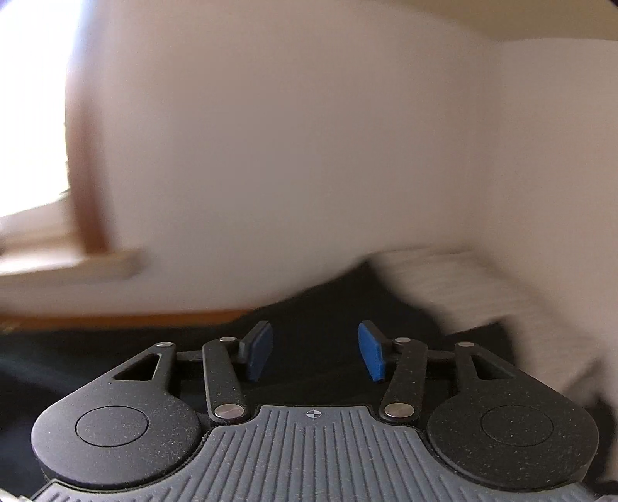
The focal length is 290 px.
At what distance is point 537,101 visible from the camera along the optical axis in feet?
0.95

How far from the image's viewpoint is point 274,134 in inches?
15.53

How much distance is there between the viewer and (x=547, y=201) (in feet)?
1.06

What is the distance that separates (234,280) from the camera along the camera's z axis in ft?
1.57

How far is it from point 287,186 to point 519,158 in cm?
38.4

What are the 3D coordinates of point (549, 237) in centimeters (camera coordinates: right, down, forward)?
(34.7, -3.6, 32.8)

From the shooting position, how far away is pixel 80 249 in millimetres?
378

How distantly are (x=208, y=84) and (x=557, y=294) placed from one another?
0.60m

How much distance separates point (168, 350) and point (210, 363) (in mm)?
15

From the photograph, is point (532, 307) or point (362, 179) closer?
point (532, 307)

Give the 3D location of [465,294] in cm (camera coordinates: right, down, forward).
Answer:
(18.3, 4.1, 32.2)

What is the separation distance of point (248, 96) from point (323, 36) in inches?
5.94

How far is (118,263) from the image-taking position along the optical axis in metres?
0.41

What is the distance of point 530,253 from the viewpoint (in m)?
0.37

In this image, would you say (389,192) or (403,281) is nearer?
(403,281)

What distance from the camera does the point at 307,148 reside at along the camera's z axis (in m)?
0.41

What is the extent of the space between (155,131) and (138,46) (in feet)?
0.49

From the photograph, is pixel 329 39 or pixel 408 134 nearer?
pixel 329 39

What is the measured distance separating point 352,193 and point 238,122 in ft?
0.70

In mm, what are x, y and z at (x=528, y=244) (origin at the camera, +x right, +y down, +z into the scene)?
(336, -27, 369)

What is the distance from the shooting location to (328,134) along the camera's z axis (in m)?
0.41
